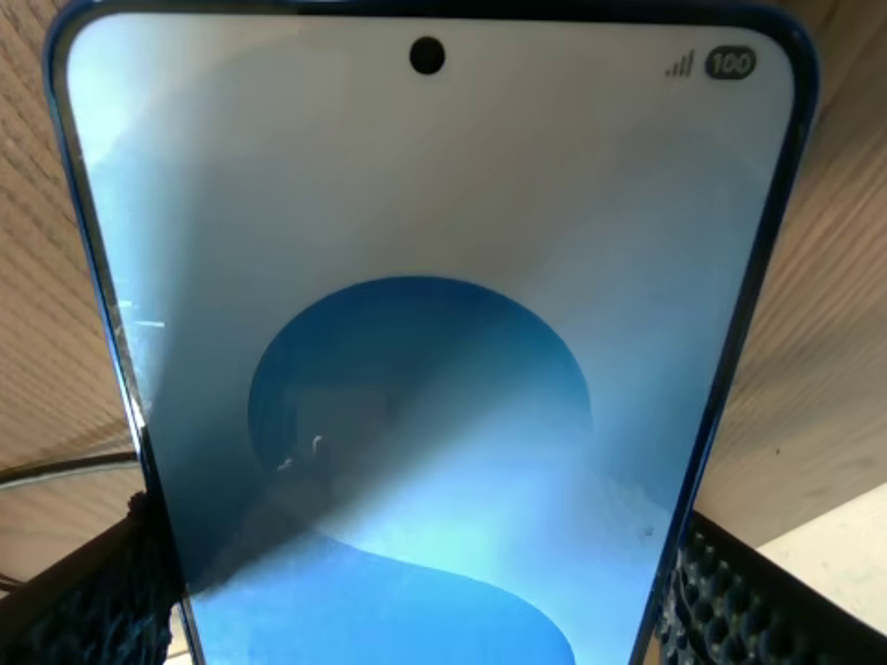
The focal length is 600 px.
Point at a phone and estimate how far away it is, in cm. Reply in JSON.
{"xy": [429, 204], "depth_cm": 6.4}
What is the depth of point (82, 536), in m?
0.251
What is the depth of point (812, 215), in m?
0.144
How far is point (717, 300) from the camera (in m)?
0.068
